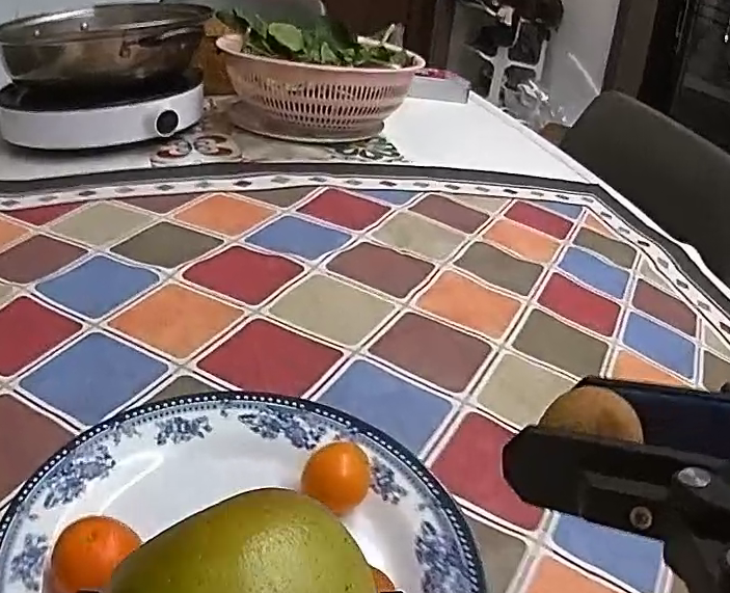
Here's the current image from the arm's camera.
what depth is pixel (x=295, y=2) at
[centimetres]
About 124.7 cm.

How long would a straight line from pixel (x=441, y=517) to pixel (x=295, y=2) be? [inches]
Estimated: 47.9 in.

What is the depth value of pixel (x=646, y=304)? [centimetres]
The camera is 54.3 cm from pixel (x=646, y=304).

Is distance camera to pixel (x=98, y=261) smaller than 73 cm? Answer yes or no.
yes

